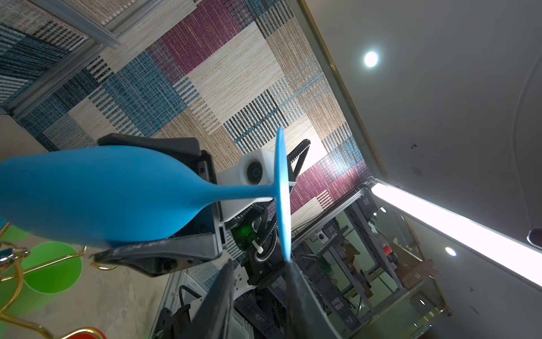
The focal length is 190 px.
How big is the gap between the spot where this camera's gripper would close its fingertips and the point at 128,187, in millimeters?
90

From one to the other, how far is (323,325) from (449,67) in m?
2.08

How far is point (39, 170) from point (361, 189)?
1.00 meters

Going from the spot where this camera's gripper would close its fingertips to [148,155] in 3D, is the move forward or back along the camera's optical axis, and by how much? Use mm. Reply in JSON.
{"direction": "forward", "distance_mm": 35}

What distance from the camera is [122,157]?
0.12 metres

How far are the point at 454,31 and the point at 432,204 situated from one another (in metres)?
1.38

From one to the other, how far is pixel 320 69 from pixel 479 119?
5.193 ft

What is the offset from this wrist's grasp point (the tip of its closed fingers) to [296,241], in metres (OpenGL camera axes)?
(0.169, -0.288, -0.794)

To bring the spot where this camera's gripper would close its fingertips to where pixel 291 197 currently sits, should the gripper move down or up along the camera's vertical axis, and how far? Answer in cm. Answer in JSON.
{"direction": "down", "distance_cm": 9.3}

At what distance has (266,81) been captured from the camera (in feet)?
2.37

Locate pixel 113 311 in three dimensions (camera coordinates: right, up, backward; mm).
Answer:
(-391, -369, -505)

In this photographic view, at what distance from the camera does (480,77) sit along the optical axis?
129.2 centimetres

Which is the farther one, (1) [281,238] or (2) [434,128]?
(2) [434,128]

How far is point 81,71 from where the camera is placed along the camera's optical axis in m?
0.63

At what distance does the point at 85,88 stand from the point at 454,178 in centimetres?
286.8

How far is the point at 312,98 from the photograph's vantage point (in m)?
0.76

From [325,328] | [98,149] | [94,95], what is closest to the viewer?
[325,328]

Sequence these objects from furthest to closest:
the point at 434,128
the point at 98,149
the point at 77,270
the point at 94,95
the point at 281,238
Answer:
the point at 434,128, the point at 94,95, the point at 77,270, the point at 98,149, the point at 281,238

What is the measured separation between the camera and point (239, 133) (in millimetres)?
755

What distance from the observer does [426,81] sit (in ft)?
5.29

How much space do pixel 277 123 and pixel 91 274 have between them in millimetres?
724

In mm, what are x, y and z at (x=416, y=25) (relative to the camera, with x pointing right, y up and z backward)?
(1193, 987, -1445)

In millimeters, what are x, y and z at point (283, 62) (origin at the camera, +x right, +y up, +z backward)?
(88, 357, -716)

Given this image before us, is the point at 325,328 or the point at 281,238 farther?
the point at 281,238

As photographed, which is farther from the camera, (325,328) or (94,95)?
(94,95)

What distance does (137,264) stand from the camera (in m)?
0.14

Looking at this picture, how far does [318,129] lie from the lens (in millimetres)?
799
